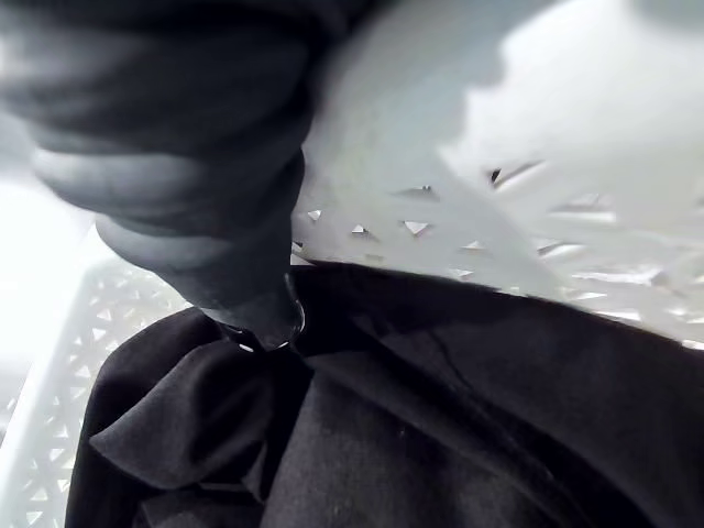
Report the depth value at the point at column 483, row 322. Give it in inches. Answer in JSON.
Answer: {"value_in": 3.4}
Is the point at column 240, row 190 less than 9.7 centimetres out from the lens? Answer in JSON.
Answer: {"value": true}
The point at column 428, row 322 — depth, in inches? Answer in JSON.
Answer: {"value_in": 3.5}
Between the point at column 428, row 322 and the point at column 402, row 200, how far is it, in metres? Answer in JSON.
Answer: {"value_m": 0.037}
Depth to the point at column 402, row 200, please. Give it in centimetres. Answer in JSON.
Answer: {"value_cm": 6.6}
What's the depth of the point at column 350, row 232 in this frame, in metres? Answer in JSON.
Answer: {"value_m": 0.082}
